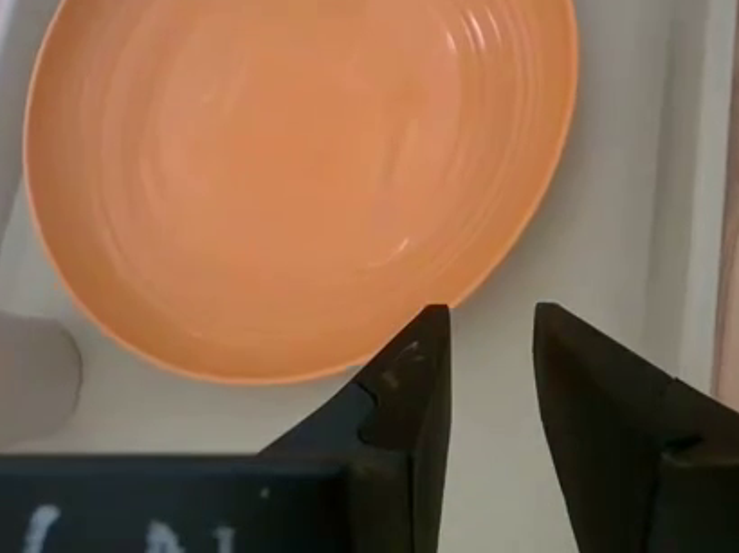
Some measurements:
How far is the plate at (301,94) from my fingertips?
The plate at (301,94) is 20.0 cm away.

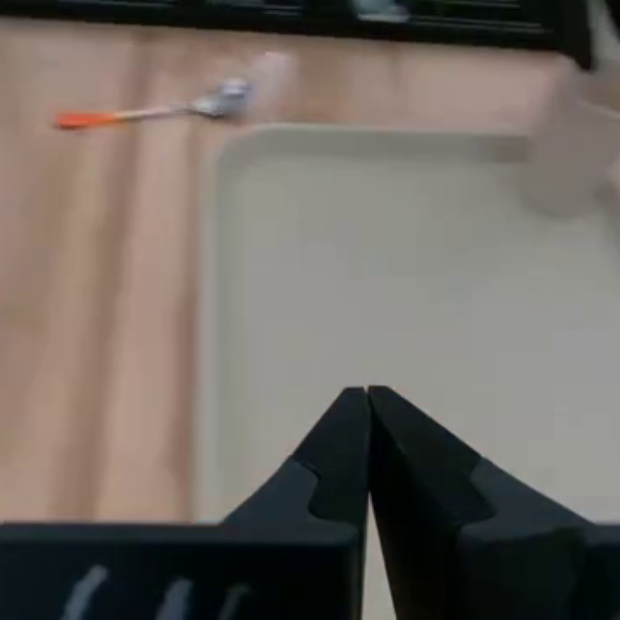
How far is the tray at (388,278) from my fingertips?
The tray at (388,278) is 29.2 cm away.

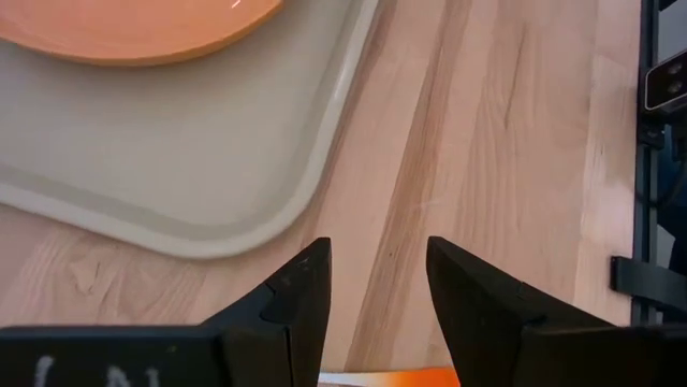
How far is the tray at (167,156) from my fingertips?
The tray at (167,156) is 17.2 cm away.

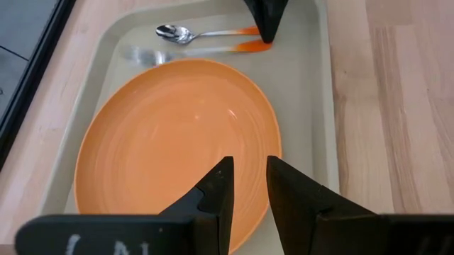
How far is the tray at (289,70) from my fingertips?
The tray at (289,70) is 22.3 cm away.

